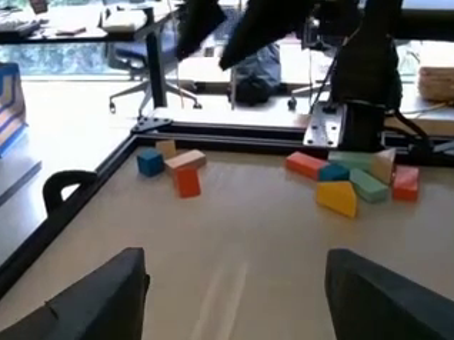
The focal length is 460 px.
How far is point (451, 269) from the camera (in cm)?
47.8
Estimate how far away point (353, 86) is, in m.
0.632
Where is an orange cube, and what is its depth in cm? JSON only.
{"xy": [184, 175], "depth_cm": 64.3}
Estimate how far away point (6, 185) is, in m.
2.660
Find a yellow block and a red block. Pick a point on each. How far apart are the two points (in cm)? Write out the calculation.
Yellow block: at (337, 197), depth ≈ 57.9 cm
Red block: at (407, 173), depth ≈ 61.4 cm
Difference in the image plane ≈ 11.0 cm
Depth difference = 61.4 - 57.9 = 3.5 cm
Distance = sqrt(difference in the image plane^2 + depth difference^2) = sqrt(11.0^2 + 3.5^2) = 11.5 cm
